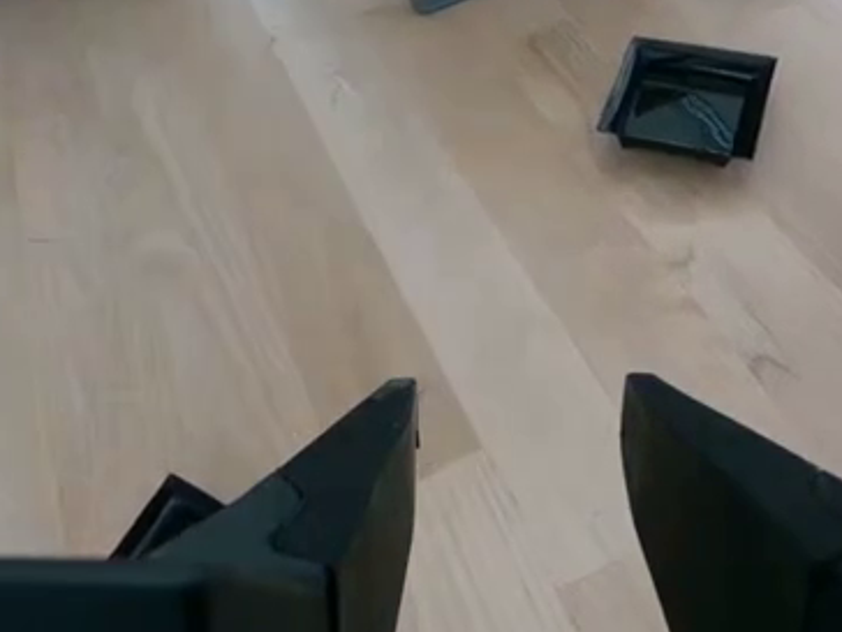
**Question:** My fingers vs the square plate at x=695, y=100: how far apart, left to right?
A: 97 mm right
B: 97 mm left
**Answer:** A

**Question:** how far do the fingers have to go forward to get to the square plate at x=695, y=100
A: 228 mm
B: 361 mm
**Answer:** A

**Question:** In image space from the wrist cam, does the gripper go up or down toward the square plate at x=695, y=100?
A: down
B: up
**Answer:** B

